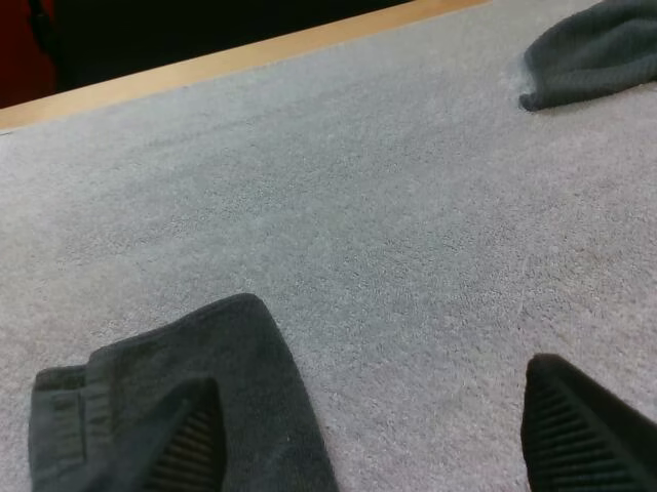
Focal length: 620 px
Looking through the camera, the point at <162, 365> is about 33.5 cm away.
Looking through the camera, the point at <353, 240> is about 40.1 cm away.
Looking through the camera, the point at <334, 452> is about 29.6 cm away.
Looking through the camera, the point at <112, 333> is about 36.1 cm away.
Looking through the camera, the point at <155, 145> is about 48.8 cm away.
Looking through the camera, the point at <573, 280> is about 36.0 cm away.
